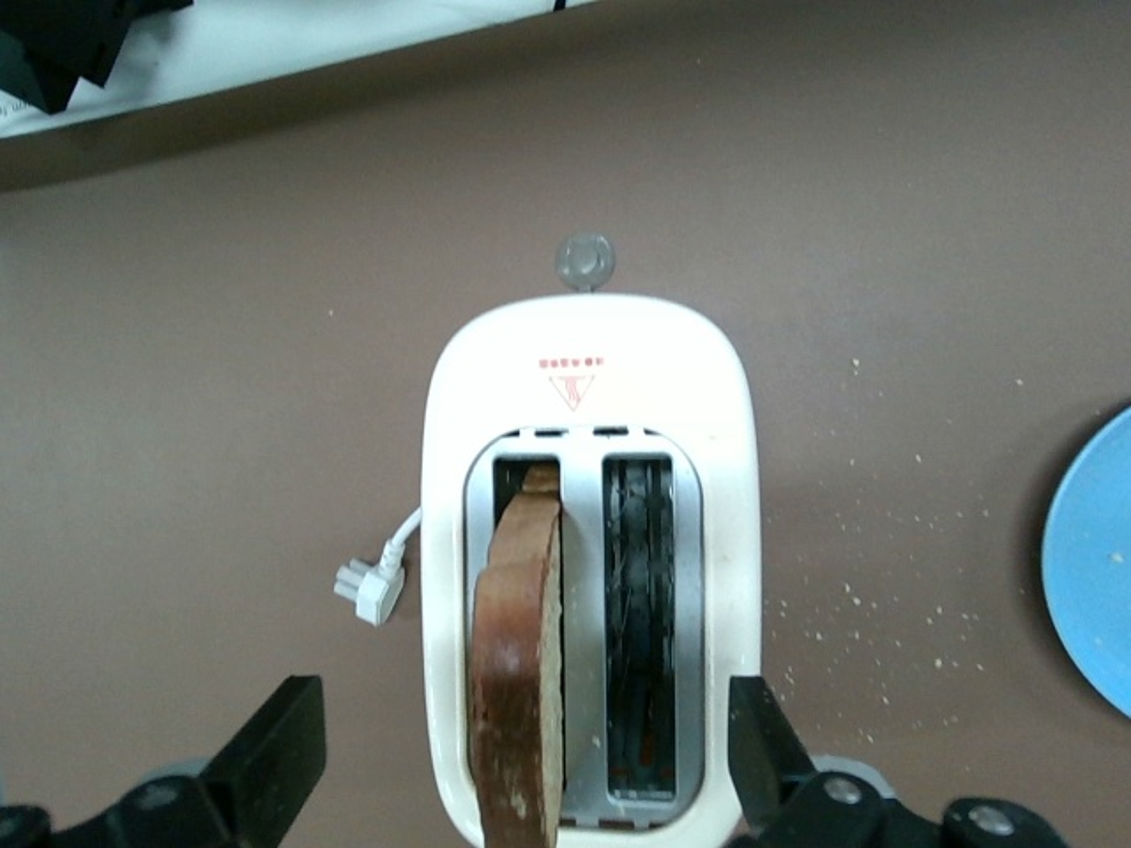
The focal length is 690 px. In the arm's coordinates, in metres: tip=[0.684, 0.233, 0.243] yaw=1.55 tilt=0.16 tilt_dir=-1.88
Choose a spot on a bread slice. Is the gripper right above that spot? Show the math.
Bread slice: pixel (516, 672)
Where the gripper would land: (545, 657)
Offset right in the picture ≈ -0.008 m
Offset up in the picture ≈ -0.003 m
Picture right, in the arm's axes = (cos(yaw), sin(yaw)) = (cos(1.55), sin(1.55)) = (0.021, 1.000)
Picture up, in the arm's axes = (-sin(yaw), cos(yaw)) = (-1.000, 0.021)
Move = offset right · picture right + offset up · picture up = -0.008 · (0.021, 1.000) + (-0.003) · (-1.000, 0.021) = (0.003, -0.008) m
Target = tip + move = (0.684, 0.233) + (0.003, -0.008) = (0.687, 0.225) m
Distance to move = √(0.003² + (-0.008)²) = 0.009 m
Lined up (within 0.02 m)? 0.009 < 0.02, so yes
